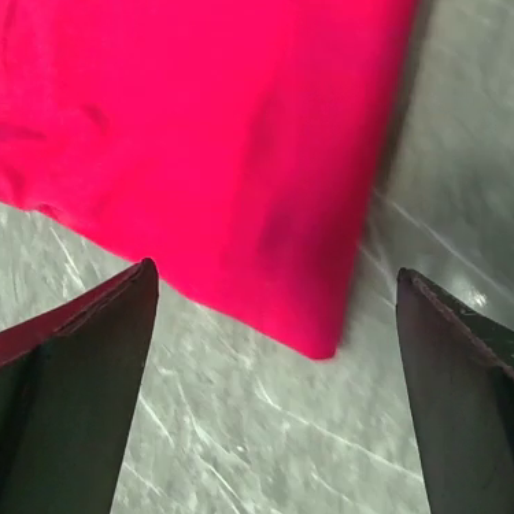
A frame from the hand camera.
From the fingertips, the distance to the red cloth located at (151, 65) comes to 4.9 in.
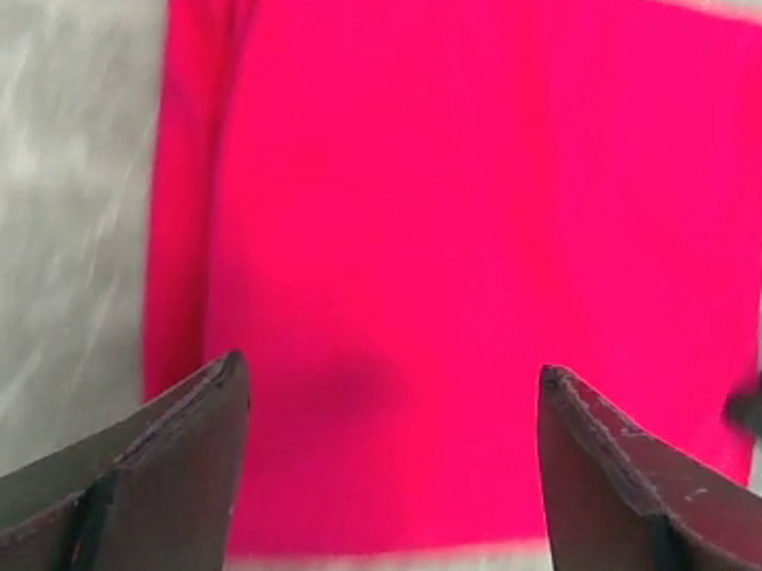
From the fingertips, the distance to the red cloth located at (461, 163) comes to 5.4 in.
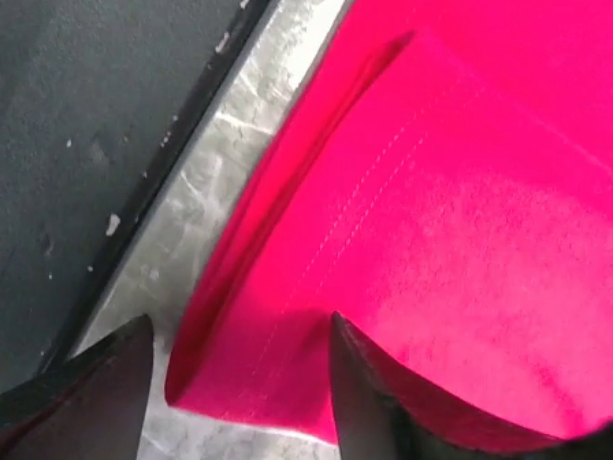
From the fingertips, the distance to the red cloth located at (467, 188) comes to 2.9 in.
